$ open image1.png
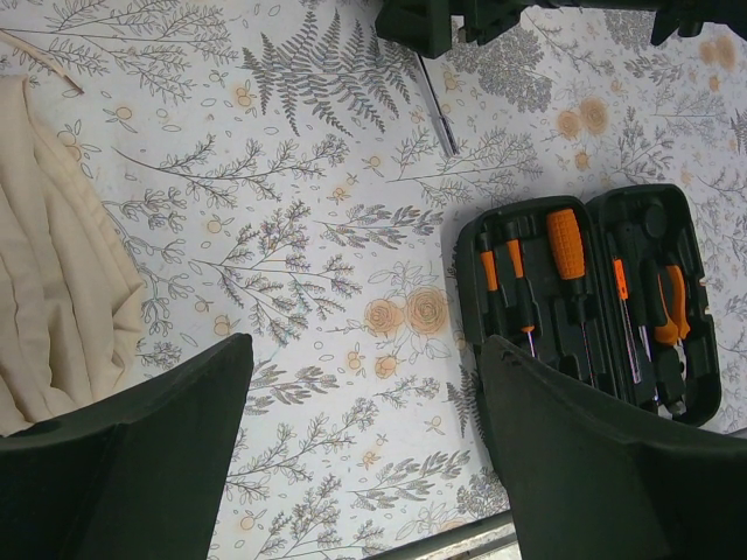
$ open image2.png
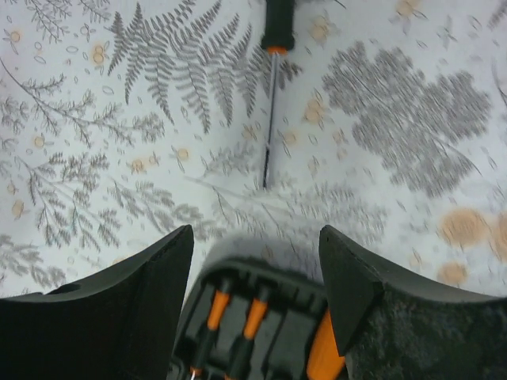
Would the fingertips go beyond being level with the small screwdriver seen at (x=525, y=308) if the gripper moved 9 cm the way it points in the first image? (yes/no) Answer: no
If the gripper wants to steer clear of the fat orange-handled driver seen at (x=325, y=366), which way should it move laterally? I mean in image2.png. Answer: left
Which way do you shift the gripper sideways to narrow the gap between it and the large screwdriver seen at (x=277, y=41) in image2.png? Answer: right
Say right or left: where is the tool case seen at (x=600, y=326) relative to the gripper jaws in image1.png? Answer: right
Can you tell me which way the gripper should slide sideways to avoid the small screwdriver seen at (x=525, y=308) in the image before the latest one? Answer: left
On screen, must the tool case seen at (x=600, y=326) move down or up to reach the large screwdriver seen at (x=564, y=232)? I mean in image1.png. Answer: up
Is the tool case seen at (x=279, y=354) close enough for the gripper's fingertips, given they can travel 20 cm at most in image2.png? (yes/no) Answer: yes
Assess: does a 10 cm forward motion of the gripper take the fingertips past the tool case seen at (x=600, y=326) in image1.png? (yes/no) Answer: no
